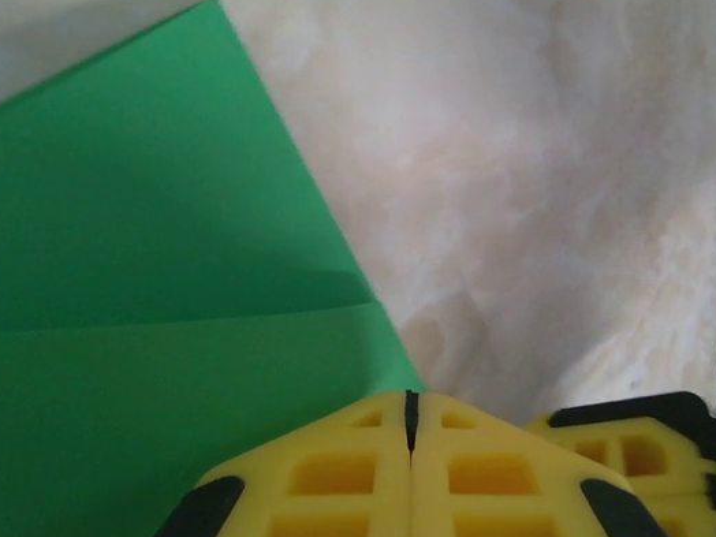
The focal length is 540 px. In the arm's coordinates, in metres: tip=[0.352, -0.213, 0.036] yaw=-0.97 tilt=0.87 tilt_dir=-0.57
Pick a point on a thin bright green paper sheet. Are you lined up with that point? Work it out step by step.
Thin bright green paper sheet: at (157, 224)
Going straight down, the gripper lands at: (343, 390)
Error right in the picture ≈ -0.034 m
Error up in the picture ≈ 0.037 m
Picture right, in the arm's axes = (cos(yaw), sin(yaw)) = (cos(-0.97), sin(-0.97)) = (0.565, -0.825)
Picture up, in the arm's axes = (-sin(yaw), cos(yaw)) = (0.825, 0.565)
Move = error right * picture right + error up * picture up = -0.034 * (0.565, -0.825) + 0.037 * (0.825, 0.565) = (0.011, 0.049) m
Target = tip + move = (0.352, -0.213) + (0.011, 0.049) = (0.363, -0.164) m
Distance to move = sqrt(0.011^2 + 0.049^2) = 0.050 m
Lined up (within 0.02 m)? 0.050 >= 0.02, so no
